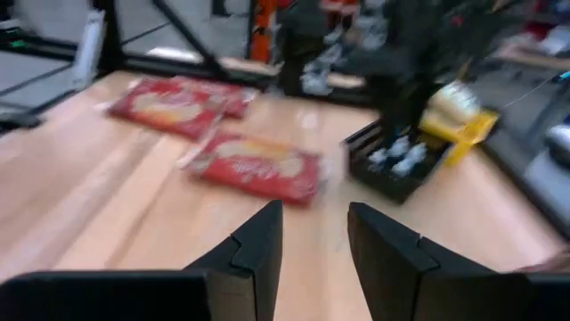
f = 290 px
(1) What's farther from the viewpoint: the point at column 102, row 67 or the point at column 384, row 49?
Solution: The point at column 102, row 67
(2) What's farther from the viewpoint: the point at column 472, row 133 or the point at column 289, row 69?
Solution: The point at column 289, row 69
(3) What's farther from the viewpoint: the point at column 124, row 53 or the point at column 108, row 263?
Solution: The point at column 124, row 53
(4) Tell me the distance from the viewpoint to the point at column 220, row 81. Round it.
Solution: 23 inches
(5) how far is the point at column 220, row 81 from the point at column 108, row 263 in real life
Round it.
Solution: 17 inches
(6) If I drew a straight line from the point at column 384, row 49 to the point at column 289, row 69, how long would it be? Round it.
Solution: 13 inches
